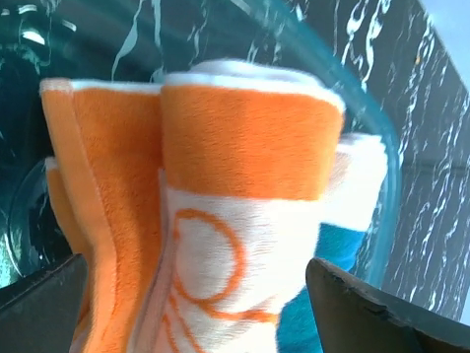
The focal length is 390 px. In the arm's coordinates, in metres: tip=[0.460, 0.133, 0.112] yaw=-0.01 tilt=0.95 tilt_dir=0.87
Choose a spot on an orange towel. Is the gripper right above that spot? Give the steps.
Orange towel: pixel (103, 123)
Where the gripper would land: (135, 243)
Error right in the picture ≈ -0.007 m
Error up in the picture ≈ 0.055 m
Picture right, in the arm's axes = (cos(yaw), sin(yaw)) = (cos(-0.01), sin(-0.01)) = (1.000, -0.010)
Picture up, in the arm's axes = (-sin(yaw), cos(yaw)) = (0.010, 1.000)
Move = error right × picture right + error up × picture up = -0.007 × (1.000, -0.010) + 0.055 × (0.010, 1.000) = (-0.006, 0.055) m
New position = tip + move = (0.460, 0.133) + (-0.006, 0.055) = (0.454, 0.188) m
Length of the move = √((-0.006)² + 0.055²) = 0.055 m
Lined up (within 0.02 m)? 0.055 ≥ 0.02, so no
